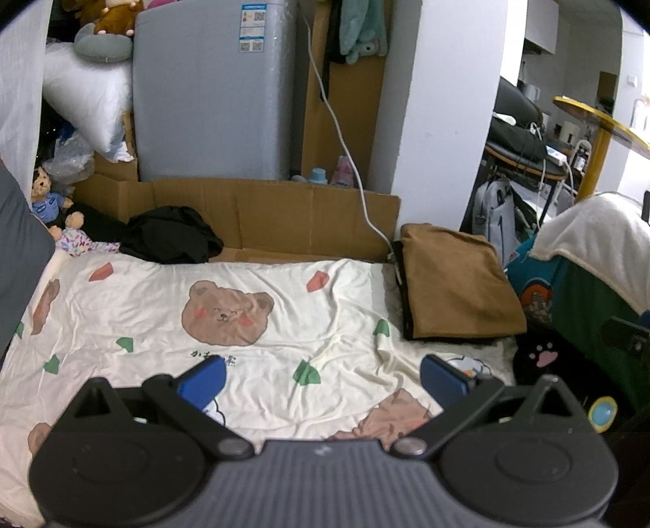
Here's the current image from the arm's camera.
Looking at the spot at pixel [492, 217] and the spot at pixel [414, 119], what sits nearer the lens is the spot at pixel [414, 119].
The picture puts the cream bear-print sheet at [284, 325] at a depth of 25 inches.
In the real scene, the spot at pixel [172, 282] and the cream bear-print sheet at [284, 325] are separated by 12 inches, point to point.
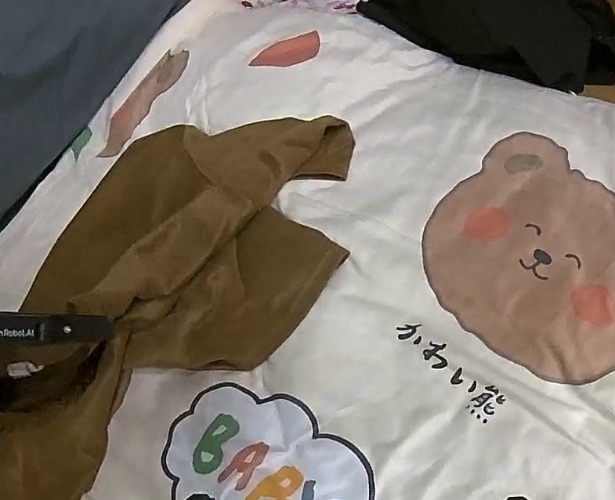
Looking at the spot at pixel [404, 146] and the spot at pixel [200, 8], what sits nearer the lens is the spot at pixel [404, 146].
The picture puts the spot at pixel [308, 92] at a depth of 24 inches.
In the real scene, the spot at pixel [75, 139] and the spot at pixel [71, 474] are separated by 19 inches, point to point.
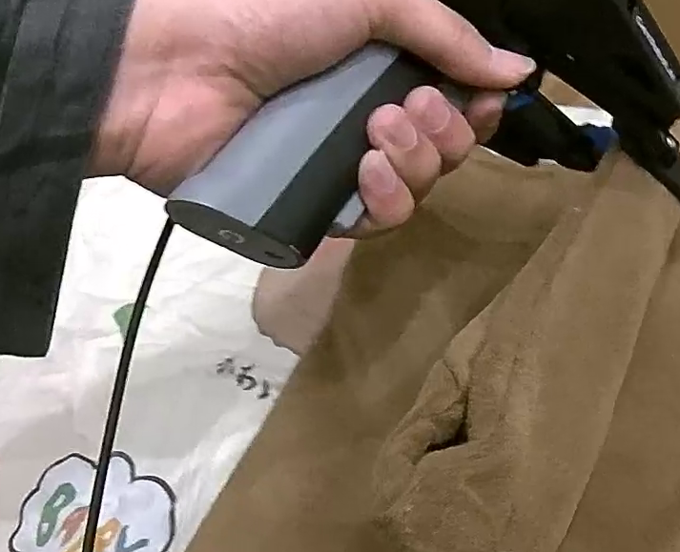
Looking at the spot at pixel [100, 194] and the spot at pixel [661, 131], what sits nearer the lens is the spot at pixel [661, 131].
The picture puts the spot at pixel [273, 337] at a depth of 19 inches.
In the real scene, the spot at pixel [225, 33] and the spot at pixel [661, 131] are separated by 7 inches, point to point.
